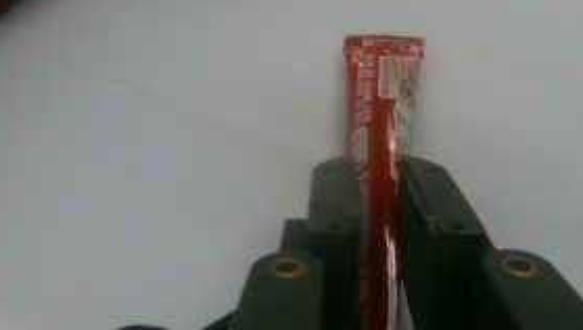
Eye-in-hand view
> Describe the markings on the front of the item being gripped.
It has small pale printed lettering running along its length, a light rectangular panel of text near the top, and some pale greenish patches.
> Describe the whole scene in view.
A dark gripper is holding a slim red packet upright between its two jaws. Behind it is a plain, pale surface with almost nothing else on it, apart from a dark patch in the top left corner.
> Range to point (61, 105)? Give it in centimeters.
14.6 centimetres.
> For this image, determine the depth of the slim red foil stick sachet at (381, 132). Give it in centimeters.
Depth: 11.0 centimetres.
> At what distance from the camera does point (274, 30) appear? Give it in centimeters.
16.4 centimetres, roughly.
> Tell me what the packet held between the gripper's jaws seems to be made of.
It seems to be made of a thin, shiny foil or plastic film.
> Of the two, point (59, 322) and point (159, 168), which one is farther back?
Point (159, 168), by depth.
